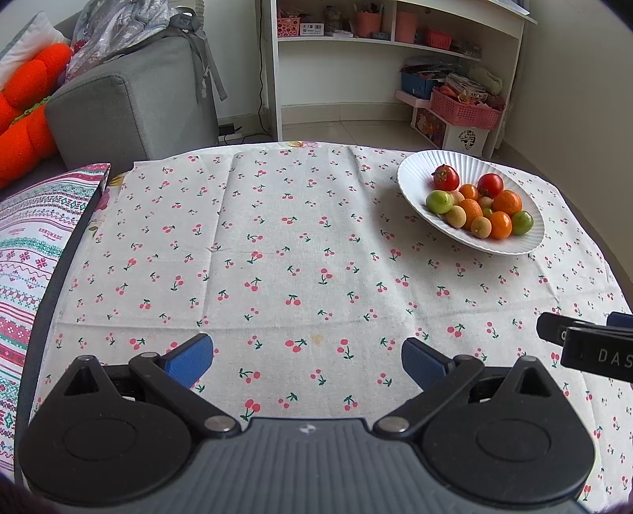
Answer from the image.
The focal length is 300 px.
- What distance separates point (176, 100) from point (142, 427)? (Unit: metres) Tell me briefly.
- The Euclidean distance from point (176, 100) to point (142, 427) measures 0.695 metres.
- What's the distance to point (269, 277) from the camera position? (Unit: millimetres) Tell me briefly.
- Looking through the camera, point (269, 277) is about 291 millimetres away.
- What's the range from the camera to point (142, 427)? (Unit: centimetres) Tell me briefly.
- From the lens, point (142, 427) is about 5.3 centimetres away.
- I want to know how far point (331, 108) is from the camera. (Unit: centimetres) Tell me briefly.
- Point (331, 108) has a depth from the camera of 125.6 centimetres.
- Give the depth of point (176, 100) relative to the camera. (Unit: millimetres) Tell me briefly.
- The depth of point (176, 100) is 541 millimetres.
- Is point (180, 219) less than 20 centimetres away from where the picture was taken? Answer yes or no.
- no
